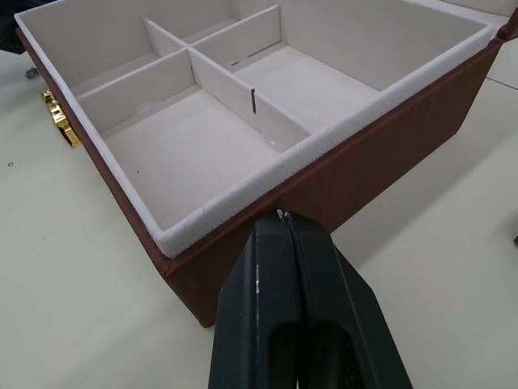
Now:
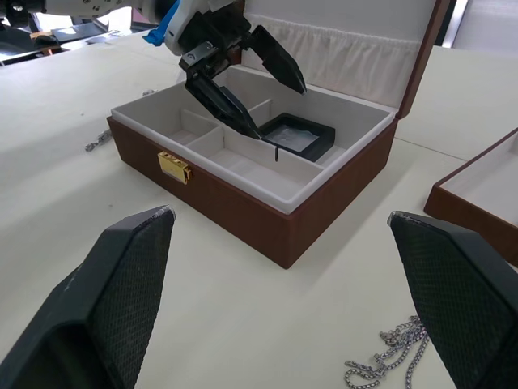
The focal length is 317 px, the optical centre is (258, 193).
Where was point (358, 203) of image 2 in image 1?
[384, 205]
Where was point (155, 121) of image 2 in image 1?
[102, 39]
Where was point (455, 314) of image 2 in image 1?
on the gripper
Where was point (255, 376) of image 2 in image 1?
out of view
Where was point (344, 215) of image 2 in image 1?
[350, 228]
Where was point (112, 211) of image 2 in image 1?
[10, 176]
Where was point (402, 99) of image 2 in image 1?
out of view
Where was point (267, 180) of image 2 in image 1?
[236, 144]
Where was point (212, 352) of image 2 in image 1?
out of view
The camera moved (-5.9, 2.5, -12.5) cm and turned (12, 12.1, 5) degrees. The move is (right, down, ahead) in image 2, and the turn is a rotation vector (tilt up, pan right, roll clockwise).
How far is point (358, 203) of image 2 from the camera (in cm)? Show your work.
Match in image 1: (384, 205)
Lens distortion: small
Without the rotation = (384, 205) rotated by (-12, -12.1, -5) degrees = (317, 262)
Shift in y = 262 − 203 = 59 px
Pixels from centre = 262 − 193 = 69 px
Depth = (focal length × move down − pixels from centre × move ahead) / shift = (317 × 2.5 − 69 × (-12.5)) / 59 = (792.5 − (-862.5)) / 59 = 1655 / 59 = 28.1 cm
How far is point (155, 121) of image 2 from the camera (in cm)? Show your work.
Match in image 1: (102, 39)
Lens distortion: small
Without the rotation = (102, 39) rotated by (-12, -12.1, -5) degrees = (13, 117)
Shift in x = 13 − 155 = -142 px
Pixels from centre = 13 − 258 = -245 px
Depth = (focal length × move right − pixels from centre × move ahead) / shift = (317 × (-5.9) − (-245) × (-12.5)) / (-142) = (-1870.3 − 3062.5) / (-142) = -4932.8 / (-142) = 34.7 cm
